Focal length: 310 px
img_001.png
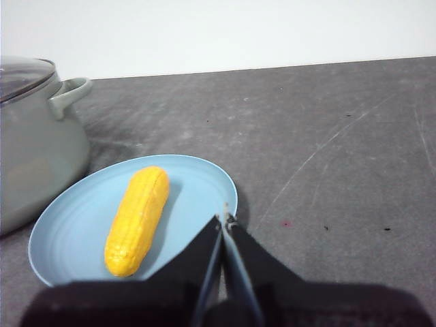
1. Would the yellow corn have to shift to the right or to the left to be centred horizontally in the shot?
Right.
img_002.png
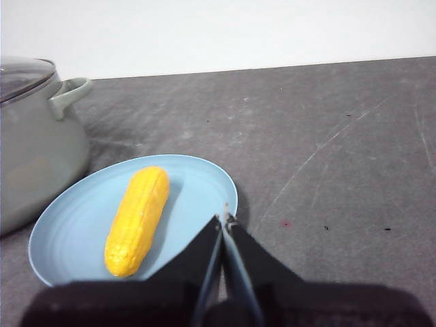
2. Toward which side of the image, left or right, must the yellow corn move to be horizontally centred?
Right.
